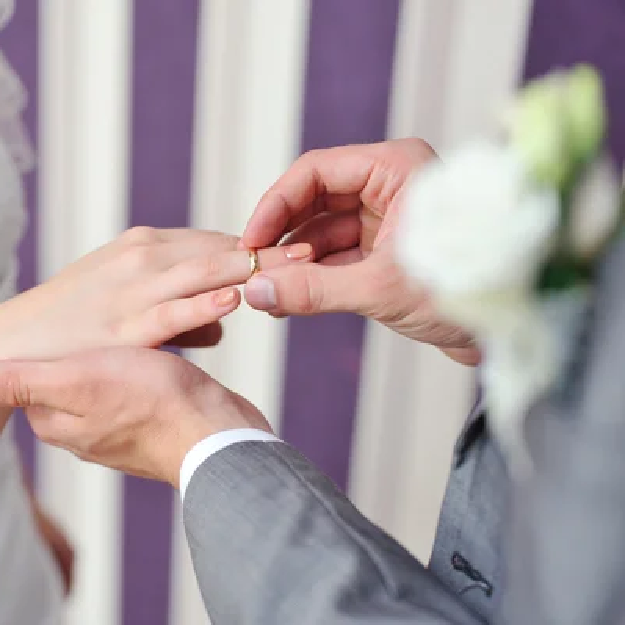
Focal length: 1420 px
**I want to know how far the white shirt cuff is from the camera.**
92.4 cm

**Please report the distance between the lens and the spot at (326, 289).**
98.4 cm

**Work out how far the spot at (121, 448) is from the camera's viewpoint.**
102.6 cm

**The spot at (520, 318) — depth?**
65.5 cm

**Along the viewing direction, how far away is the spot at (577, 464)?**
68.5 cm

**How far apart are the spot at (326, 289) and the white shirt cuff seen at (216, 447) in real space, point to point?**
14.3 cm

